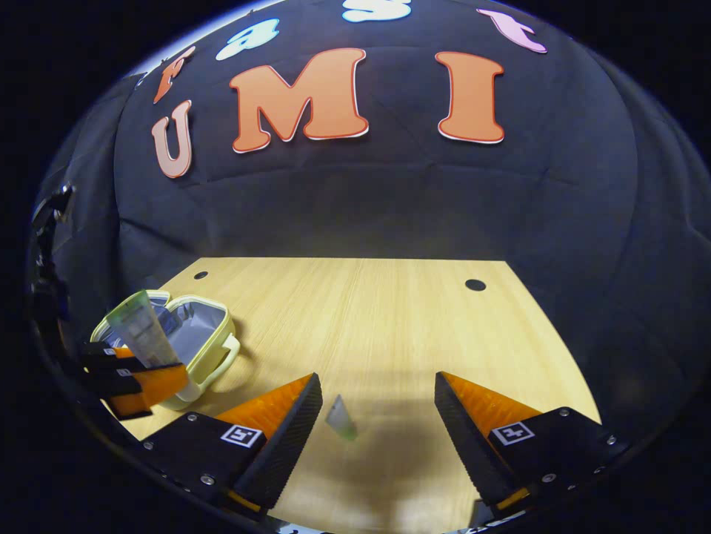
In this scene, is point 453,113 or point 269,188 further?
point 269,188

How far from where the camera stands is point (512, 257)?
2.011ft

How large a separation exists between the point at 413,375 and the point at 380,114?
1.943 ft

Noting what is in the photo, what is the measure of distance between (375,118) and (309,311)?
0.511 meters

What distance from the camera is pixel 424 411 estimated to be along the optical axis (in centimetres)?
26.6

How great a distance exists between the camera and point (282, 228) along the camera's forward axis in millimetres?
677

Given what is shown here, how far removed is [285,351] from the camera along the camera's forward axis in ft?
1.299

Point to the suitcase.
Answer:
(205, 334)

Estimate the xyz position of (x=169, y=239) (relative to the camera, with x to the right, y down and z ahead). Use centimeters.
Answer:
(-74.0, -13.0, 73.0)

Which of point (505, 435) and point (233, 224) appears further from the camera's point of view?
point (233, 224)

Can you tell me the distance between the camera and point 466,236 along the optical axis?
603 millimetres

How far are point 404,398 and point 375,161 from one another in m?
0.545

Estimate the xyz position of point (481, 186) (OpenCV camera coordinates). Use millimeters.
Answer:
(309, -231, 504)

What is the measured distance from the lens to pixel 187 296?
0.461 meters

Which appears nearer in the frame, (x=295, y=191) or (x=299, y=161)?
(x=299, y=161)

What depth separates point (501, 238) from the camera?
1.910ft

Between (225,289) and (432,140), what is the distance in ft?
2.267

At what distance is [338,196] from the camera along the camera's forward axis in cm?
58.7

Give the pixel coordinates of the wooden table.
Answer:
[372, 319]
